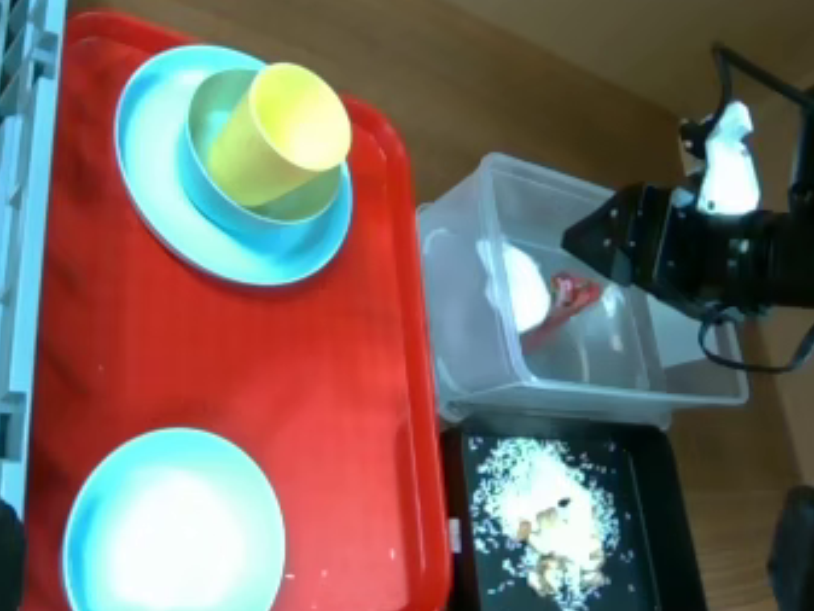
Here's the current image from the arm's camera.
What's the distance from the claw tips to the small pale blue bowl at [172, 537]? Measure in mm. 372 mm
I'd like the distance from the camera to the red tray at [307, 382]. Measure in mm. 534 mm
Forward distance along the gripper's axis, fingertips to the yellow cup? Measure in mm. 389 mm
teleop check: sideways distance from claw to the red tray? Measure in mm. 61 mm left
side-to-side offset of the yellow cup from fingertips
Measure in mm. 68 mm left
